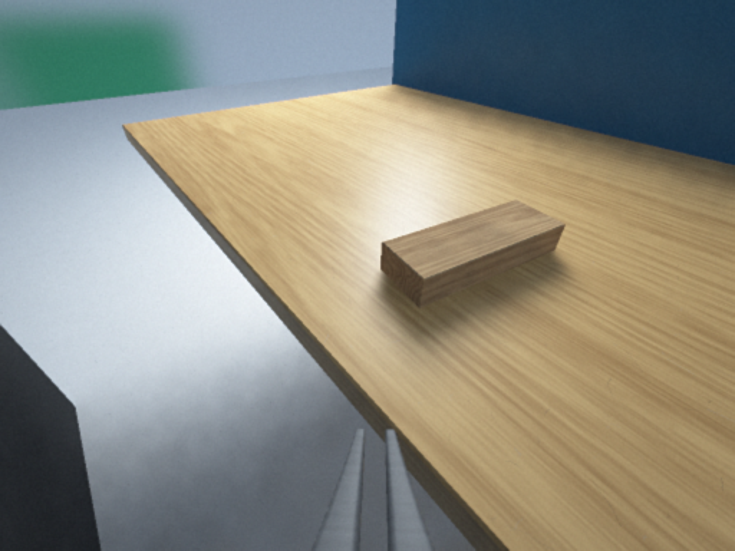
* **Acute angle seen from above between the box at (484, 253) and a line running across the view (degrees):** 31 degrees
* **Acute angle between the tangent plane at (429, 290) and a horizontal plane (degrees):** 90 degrees
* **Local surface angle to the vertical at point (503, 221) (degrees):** 90 degrees
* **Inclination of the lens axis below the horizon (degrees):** 38 degrees
